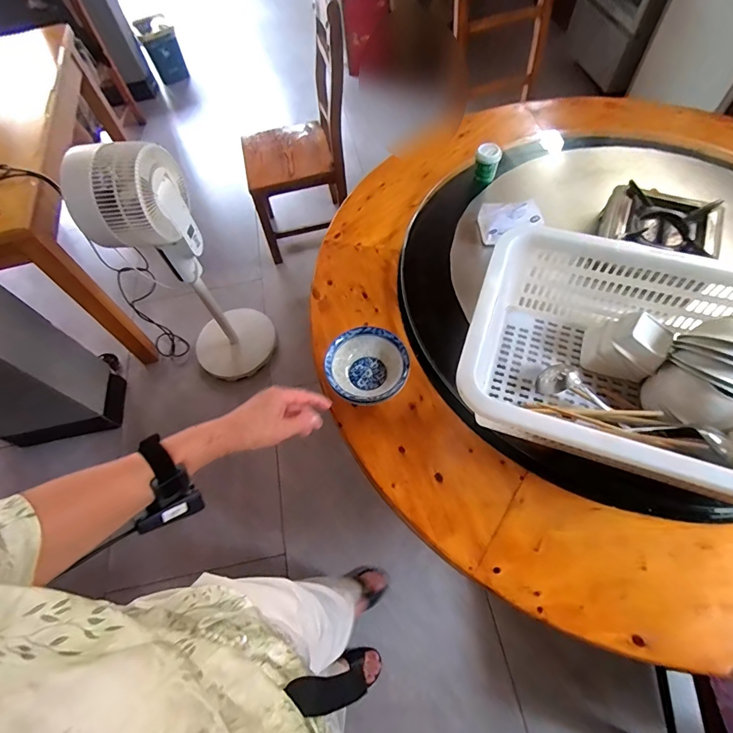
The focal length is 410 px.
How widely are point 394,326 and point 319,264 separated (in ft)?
0.816

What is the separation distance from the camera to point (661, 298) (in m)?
0.705

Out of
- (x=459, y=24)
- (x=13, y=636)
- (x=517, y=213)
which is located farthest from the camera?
(x=459, y=24)

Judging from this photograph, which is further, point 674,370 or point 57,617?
point 674,370

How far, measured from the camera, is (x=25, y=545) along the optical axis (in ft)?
1.087

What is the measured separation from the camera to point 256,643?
411mm

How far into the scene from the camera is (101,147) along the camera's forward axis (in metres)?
1.012

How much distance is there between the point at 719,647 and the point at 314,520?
119.3 centimetres

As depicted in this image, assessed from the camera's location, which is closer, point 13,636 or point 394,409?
point 13,636

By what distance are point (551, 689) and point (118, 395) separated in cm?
175.0

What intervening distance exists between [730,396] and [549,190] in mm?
674

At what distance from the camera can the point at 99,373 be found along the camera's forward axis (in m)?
1.452

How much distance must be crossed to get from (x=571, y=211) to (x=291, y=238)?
49.68 inches

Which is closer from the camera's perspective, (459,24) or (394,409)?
(394,409)

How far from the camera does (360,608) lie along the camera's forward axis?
1217 mm

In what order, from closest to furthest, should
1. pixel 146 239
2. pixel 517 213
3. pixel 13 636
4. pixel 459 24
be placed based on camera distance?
pixel 13 636 → pixel 517 213 → pixel 146 239 → pixel 459 24

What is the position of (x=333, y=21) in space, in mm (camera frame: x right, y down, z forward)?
(-103, -1069, 1268)

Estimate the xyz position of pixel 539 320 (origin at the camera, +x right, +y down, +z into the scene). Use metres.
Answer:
(0.345, -0.092, 0.816)

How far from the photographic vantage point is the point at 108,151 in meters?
1.008

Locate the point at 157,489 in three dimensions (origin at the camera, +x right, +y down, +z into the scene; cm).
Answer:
(-21.1, 12.5, 41.3)

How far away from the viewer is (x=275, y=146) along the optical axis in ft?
5.731

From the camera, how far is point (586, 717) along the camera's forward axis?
1070 mm

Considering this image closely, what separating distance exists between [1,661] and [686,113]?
165.7cm
